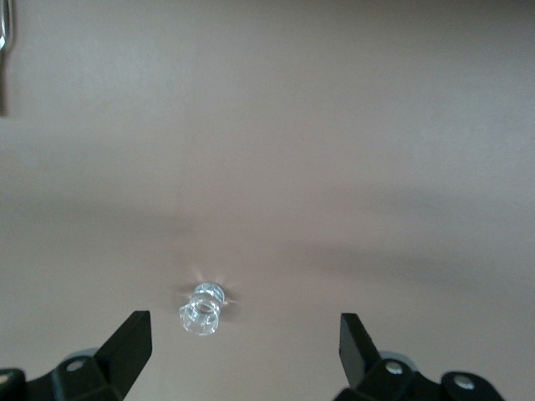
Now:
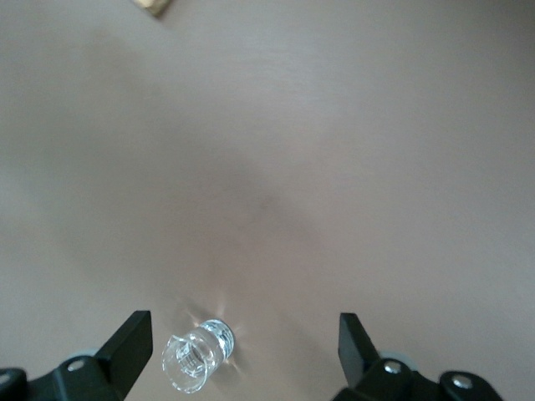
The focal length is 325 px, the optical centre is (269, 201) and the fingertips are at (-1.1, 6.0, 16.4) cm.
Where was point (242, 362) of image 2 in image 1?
[237, 297]
